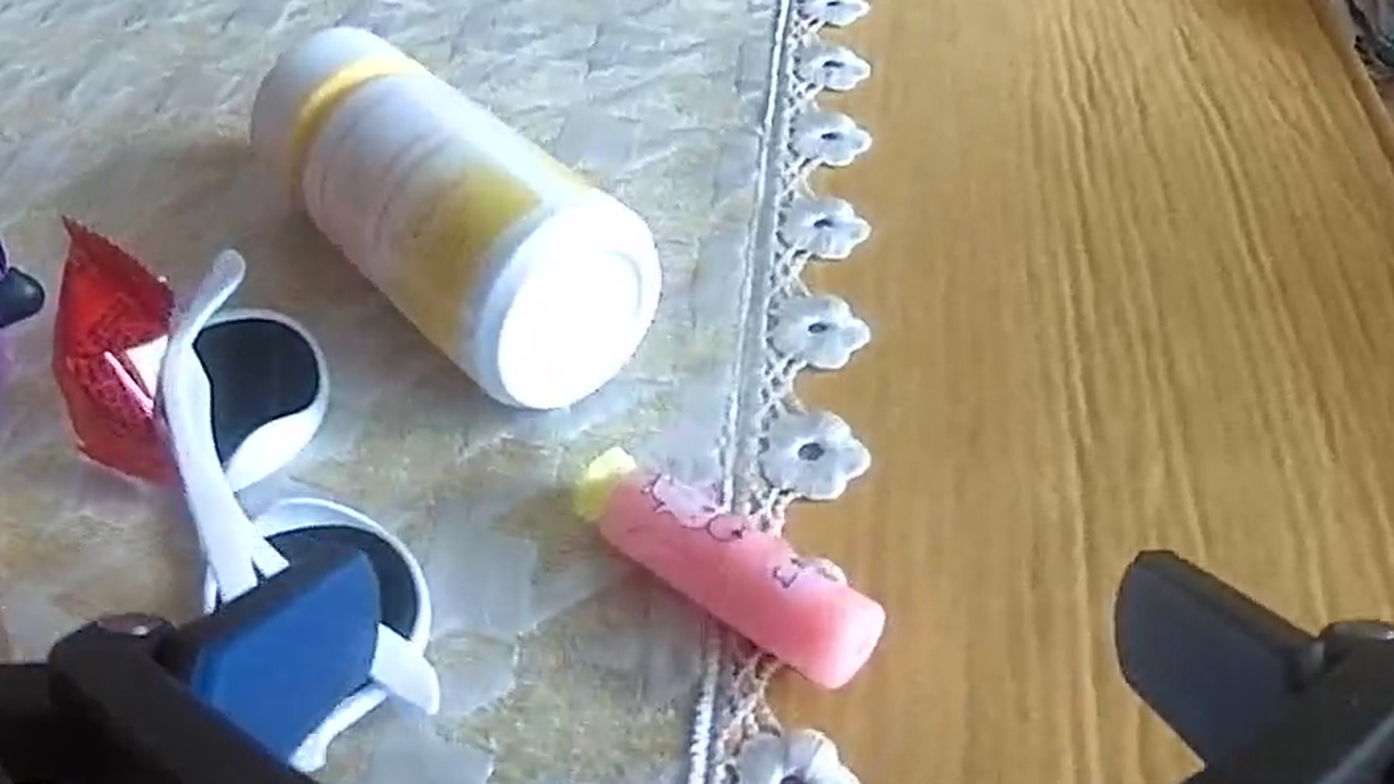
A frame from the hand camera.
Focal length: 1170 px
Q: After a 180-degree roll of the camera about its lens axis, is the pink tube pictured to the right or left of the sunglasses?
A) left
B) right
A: A
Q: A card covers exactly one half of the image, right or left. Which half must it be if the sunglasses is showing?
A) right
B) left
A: A
